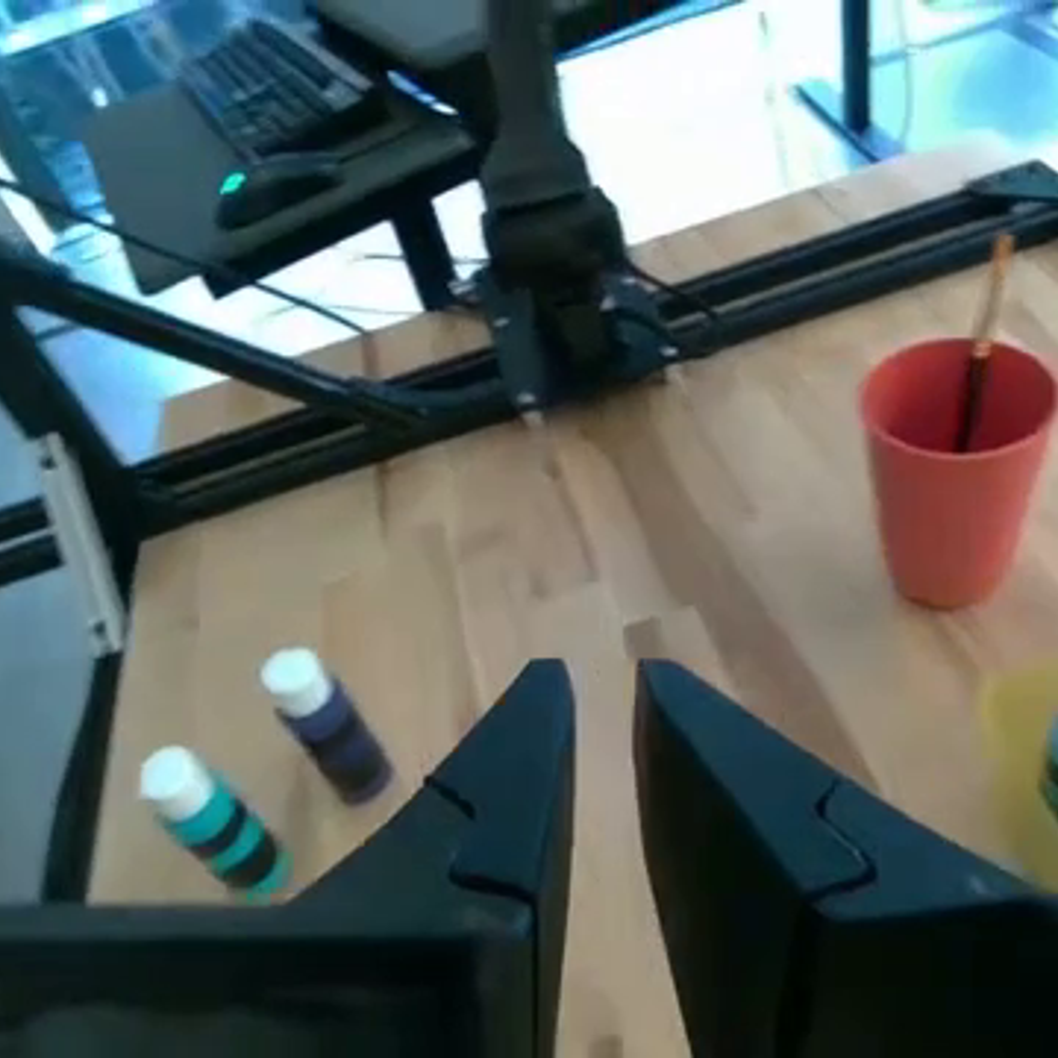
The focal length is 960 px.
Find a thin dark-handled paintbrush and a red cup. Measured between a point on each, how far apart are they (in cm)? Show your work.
Thin dark-handled paintbrush: at (980, 380), depth ≈ 45.8 cm
Red cup: at (953, 495), depth ≈ 43.0 cm
Offset in the image plane ≈ 6.2 cm
Depth offset = 45.8 - 43.0 = 2.8 cm
Distance = sqrt(offset in the image plane^2 + depth offset^2) = sqrt(6.2^2 + 2.8^2) = 6.8 cm
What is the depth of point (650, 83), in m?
3.125
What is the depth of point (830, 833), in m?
0.065
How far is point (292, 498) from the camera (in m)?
0.707
